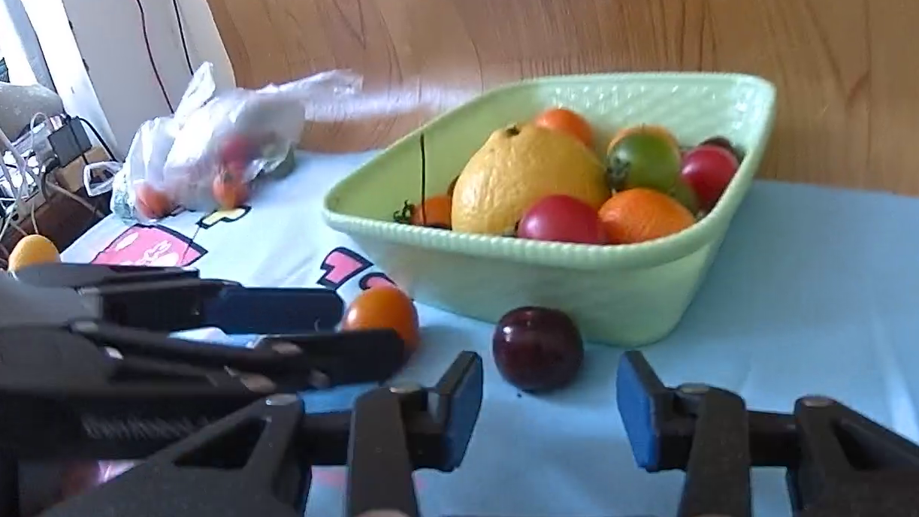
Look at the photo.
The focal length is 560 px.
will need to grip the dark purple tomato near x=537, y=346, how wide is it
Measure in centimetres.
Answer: ~2.9 centimetres
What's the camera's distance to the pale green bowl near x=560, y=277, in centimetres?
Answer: ~16.3 centimetres
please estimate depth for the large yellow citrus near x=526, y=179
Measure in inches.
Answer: ~7.7 inches
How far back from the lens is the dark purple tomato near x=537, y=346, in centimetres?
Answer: ~16.8 centimetres
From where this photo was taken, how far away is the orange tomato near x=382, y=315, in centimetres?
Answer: ~19.3 centimetres
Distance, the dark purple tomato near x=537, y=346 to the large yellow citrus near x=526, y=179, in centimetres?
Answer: ~5.9 centimetres
